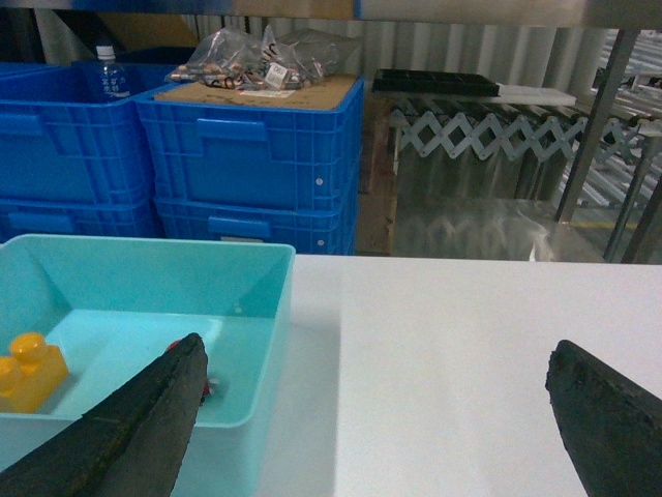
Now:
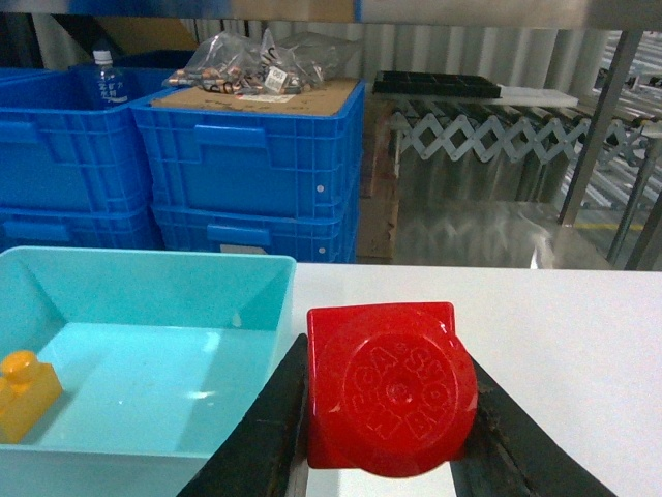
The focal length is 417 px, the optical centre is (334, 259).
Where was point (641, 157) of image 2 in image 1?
[638, 156]
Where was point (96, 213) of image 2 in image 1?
[99, 205]
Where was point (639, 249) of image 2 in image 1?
[633, 246]
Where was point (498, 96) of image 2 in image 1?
[496, 95]
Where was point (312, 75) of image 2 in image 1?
[312, 71]
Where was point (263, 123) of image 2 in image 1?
[263, 117]
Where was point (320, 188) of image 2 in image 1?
[319, 182]
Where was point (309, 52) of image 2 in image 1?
[309, 48]
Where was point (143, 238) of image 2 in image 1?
[145, 230]
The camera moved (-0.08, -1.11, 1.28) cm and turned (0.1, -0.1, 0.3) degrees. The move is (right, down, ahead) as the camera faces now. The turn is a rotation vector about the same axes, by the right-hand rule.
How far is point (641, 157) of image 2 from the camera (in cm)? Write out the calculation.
In image 1: (638, 156)
Lens distortion: small
Corrected for the turn = (638, 156) rotated by (-0.1, 0.1, -0.3) degrees = (638, 155)
Parallax in x = 638 - 641 = -3 px, too small to triangulate
Estimated depth ≈ 154.3 cm
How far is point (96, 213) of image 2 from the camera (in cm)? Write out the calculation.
In image 1: (99, 205)
Lens distortion: small
Corrected for the turn = (99, 205) rotated by (-0.1, 0.1, -0.3) degrees = (100, 207)
Parallax in y = 207 - 213 = -6 px, too small to triangulate
Estimated depth ≈ 64.9 cm
